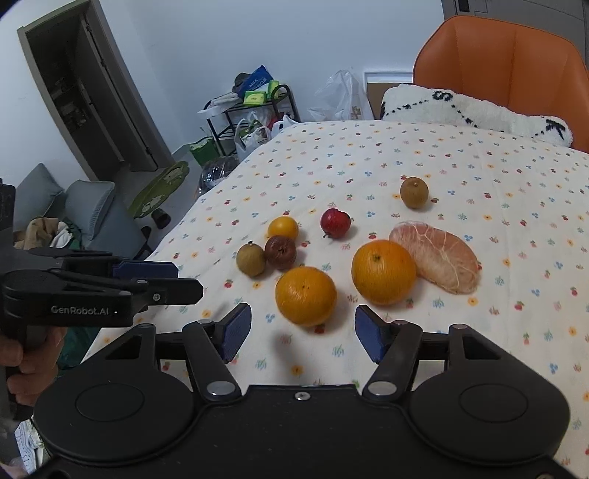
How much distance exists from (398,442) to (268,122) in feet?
5.841

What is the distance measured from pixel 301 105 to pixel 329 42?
0.492 metres

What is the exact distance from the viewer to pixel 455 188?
0.232 meters

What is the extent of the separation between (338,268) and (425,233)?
70 mm

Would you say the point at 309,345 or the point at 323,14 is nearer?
the point at 309,345

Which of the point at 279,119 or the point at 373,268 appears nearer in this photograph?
the point at 373,268

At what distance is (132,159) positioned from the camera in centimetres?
257.3

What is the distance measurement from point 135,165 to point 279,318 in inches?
127.13

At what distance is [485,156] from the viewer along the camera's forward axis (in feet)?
0.834

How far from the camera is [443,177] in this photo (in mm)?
246

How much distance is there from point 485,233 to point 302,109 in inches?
68.43

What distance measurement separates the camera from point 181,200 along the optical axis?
1.872m

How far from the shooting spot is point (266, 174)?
32.9 centimetres

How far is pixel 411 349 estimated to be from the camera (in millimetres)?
74

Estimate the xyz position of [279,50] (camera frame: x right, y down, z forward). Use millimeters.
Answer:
(-138, -1190, 1391)

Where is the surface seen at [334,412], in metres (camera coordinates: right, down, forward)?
(0.007, 0.035, 0.050)

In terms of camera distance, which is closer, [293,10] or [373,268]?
[373,268]

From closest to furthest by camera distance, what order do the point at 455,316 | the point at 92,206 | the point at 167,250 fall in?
the point at 455,316
the point at 167,250
the point at 92,206

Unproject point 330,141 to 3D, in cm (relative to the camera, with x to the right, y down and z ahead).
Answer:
(3.9, -13.6, 34.9)

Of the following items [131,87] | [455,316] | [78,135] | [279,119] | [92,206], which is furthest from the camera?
[78,135]

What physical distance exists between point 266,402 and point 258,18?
1862 millimetres

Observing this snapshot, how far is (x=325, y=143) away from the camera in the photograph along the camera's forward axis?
35.0 cm

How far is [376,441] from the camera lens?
41 millimetres
